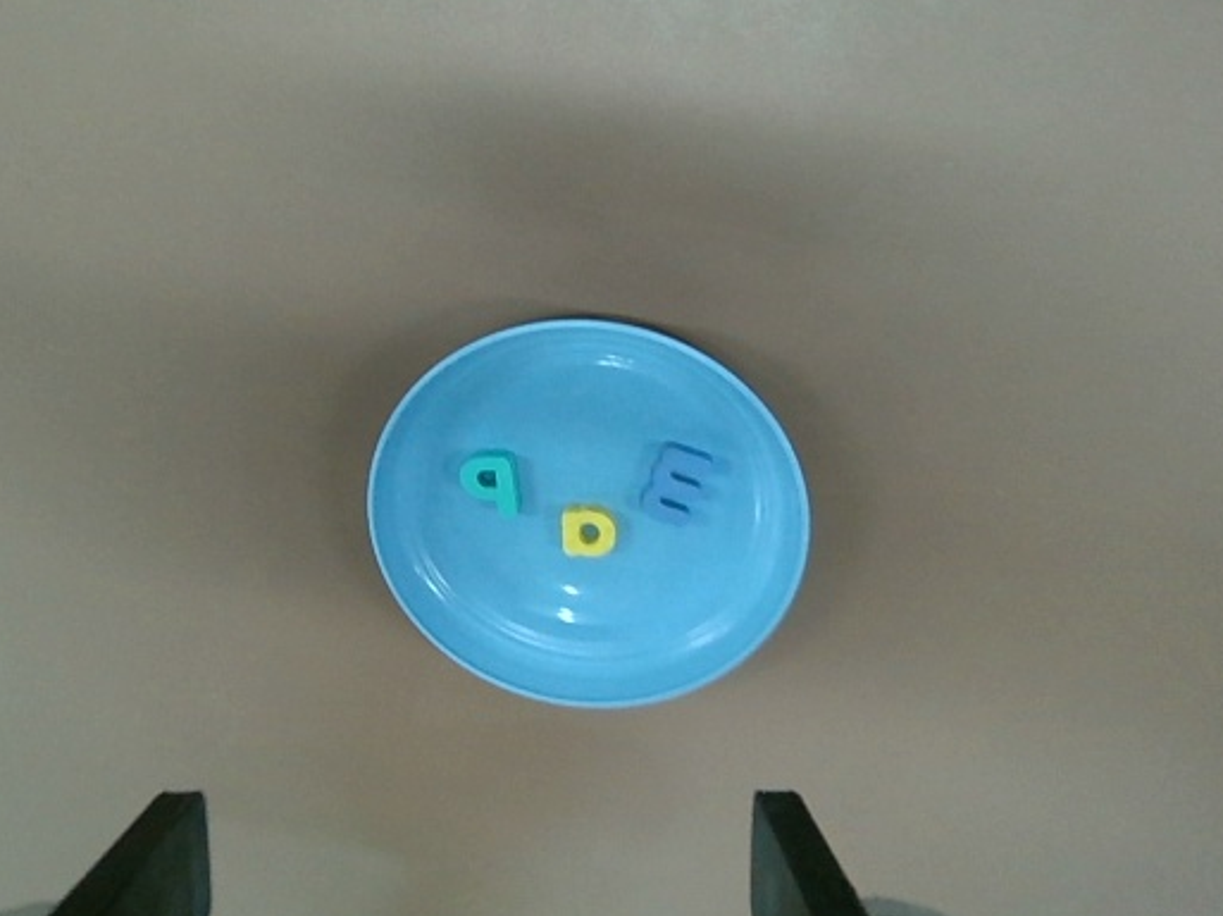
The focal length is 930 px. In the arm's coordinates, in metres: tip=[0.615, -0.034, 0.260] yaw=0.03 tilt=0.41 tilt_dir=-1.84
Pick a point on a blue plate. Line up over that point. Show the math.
Blue plate: at (590, 504)
Spot straight below the gripper: (591, 328)
Error right in the picture ≈ -0.001 m
Error up in the picture ≈ -0.085 m
Picture right, in the arm's axes = (cos(yaw), sin(yaw)) = (cos(0.03), sin(0.03)) = (1.000, 0.030)
Picture up, in the arm's axes = (-sin(yaw), cos(yaw)) = (-0.030, 1.000)
Move = error right × picture right + error up × picture up = -0.001 × (1.000, 0.030) + (-0.085) × (-0.030, 1.000) = (0.002, -0.085) m
New position = tip + move = (0.615, -0.034) + (0.002, -0.085) = (0.617, -0.119) m
Length of the move = √(0.002² + (-0.085)²) = 0.085 m
Lined up before moving (within 0.02 m)? 0.085 ≥ 0.02, so no
